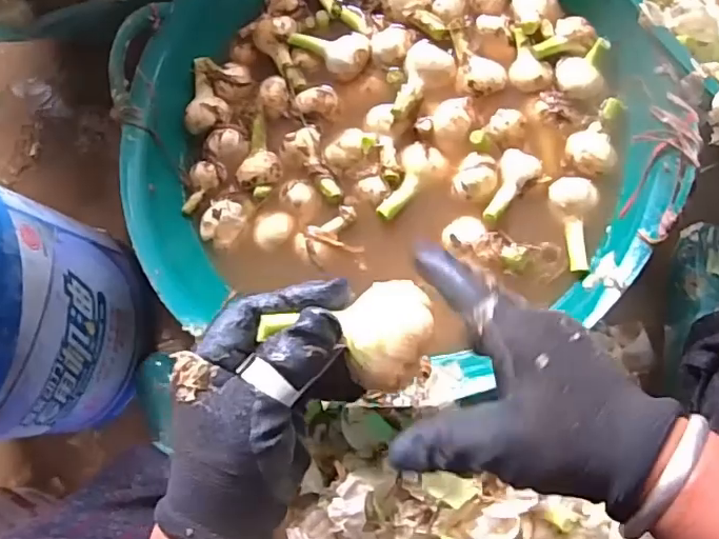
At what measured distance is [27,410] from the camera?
1.895ft

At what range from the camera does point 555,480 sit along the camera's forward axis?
0.804 feet

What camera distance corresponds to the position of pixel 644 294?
67.2 centimetres

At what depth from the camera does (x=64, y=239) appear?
631mm

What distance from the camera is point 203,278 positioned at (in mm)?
654

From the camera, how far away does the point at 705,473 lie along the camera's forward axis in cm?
21.8

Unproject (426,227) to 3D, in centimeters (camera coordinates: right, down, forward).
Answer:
(6.6, -4.2, 63.1)

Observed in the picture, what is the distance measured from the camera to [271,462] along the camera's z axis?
0.273 meters

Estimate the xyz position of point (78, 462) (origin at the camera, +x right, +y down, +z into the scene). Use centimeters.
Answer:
(-37.5, 25.4, 78.0)

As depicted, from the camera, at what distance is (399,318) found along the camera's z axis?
29.6cm

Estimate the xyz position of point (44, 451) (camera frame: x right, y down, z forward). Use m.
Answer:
(-0.434, 0.245, 0.792)

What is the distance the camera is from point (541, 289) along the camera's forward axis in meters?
0.599
